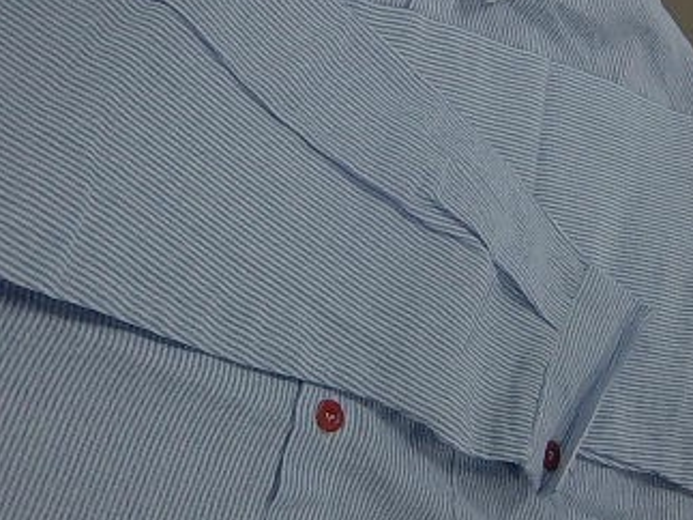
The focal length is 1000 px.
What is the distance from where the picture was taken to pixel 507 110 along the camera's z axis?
0.48 metres

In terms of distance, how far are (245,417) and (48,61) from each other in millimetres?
150

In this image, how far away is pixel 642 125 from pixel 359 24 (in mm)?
185

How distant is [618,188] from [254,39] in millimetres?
218

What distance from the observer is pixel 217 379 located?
0.38 metres

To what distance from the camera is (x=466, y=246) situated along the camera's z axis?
0.45 meters

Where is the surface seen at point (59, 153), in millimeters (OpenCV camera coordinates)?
(-102, -38, 355)

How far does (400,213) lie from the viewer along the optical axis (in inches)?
17.06

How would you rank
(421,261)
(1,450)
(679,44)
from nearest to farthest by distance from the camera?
(1,450)
(421,261)
(679,44)

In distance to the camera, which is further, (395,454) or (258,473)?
(395,454)

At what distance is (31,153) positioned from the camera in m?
0.35

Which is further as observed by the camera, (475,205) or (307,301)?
(475,205)

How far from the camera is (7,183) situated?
343mm

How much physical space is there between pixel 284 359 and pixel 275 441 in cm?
3.1

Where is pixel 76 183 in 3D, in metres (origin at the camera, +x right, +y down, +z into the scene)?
(-0.096, -0.027, 0.356)

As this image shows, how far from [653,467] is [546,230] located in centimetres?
13.1

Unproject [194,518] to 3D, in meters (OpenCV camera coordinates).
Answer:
(-0.055, 0.094, 0.371)

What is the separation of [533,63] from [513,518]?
0.22 m

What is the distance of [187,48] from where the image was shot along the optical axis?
0.39 metres

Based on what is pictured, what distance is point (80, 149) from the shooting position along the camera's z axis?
0.36 m

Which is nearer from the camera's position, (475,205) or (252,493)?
(252,493)

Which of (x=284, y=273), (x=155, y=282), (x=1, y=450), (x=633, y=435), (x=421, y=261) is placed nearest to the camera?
(x=1, y=450)

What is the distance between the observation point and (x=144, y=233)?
1.210 ft
